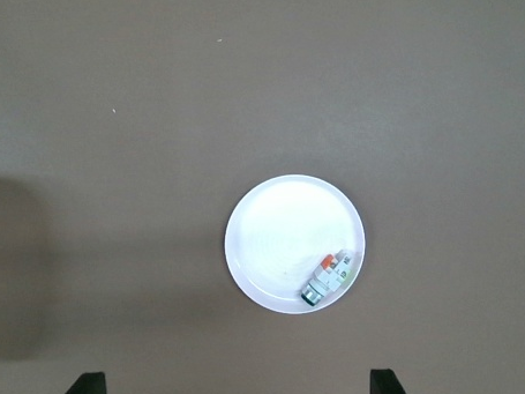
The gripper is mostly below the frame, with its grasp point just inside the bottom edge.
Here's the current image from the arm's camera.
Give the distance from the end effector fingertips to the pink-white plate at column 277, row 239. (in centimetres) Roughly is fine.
44 cm.
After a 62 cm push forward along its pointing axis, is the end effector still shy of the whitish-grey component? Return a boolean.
False
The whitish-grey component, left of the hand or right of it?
Right.
